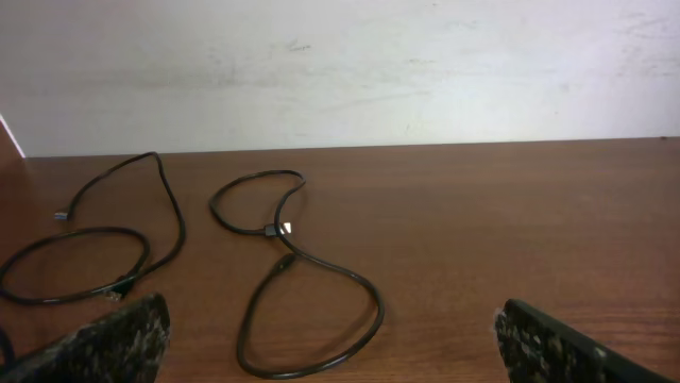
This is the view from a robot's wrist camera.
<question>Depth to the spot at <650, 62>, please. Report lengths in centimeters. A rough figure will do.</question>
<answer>It's roughly 57 cm from the lens.</answer>
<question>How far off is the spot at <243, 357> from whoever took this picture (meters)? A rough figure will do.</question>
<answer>It's roughly 0.27 m from the lens.</answer>
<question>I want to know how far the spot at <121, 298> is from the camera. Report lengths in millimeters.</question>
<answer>It's about 327 mm away.</answer>
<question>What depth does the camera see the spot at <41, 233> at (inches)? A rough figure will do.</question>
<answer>Approximately 17 in.</answer>
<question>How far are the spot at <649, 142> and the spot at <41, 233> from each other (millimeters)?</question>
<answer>Somewhere around 962 mm.</answer>
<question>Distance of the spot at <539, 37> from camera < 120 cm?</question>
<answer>yes</answer>
